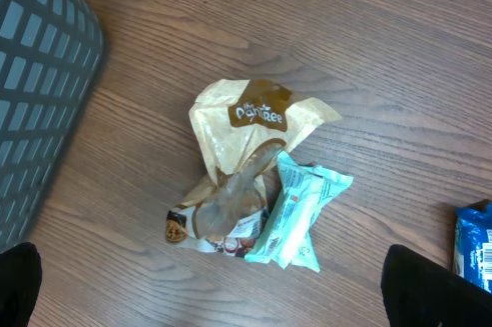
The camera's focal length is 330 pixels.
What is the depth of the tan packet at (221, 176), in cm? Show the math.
Actual size ~ 18.5 cm
Opposite edges: (176, 243), (282, 87)
Size in the image = sqrt((282 - 176)**2 + (243 - 87)**2) = 189 px
Depth = focal length * actual size / size in the image = 330 * 18.5 / 189 = 32.3 cm
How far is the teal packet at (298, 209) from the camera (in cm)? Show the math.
Actual size ~ 11.1 cm
Opposite edges: (279, 264), (315, 166)
Size in the image = sqrt((315 - 279)**2 + (264 - 166)**2) = 104 px
Depth = focal length * actual size / size in the image = 330 * 11.1 / 104 = 35.2 cm
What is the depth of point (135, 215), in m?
0.411
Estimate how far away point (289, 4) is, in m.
0.375
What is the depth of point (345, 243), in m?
0.372
